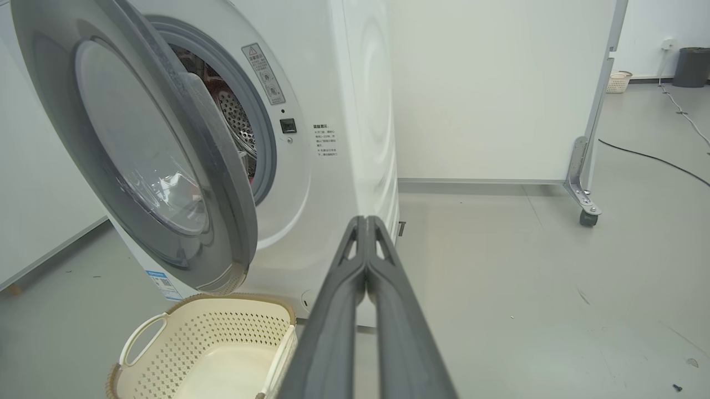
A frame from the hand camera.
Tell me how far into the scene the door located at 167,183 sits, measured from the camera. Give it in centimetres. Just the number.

54.4

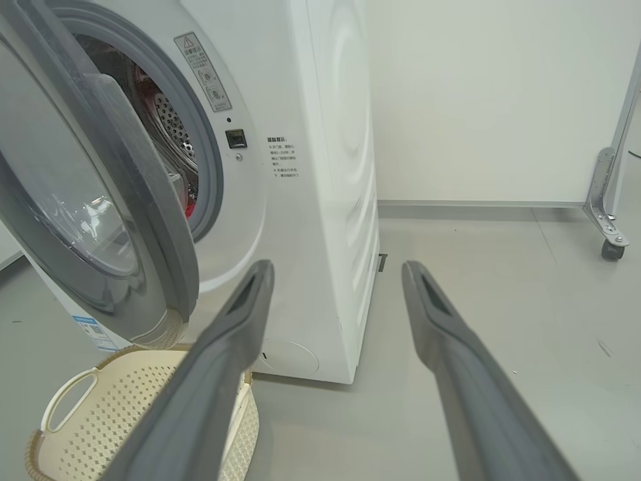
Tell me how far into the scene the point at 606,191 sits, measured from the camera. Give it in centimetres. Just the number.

86.3

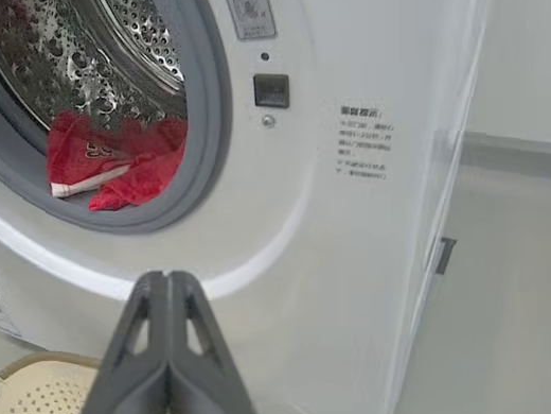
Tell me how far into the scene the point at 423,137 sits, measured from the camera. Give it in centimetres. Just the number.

31.7

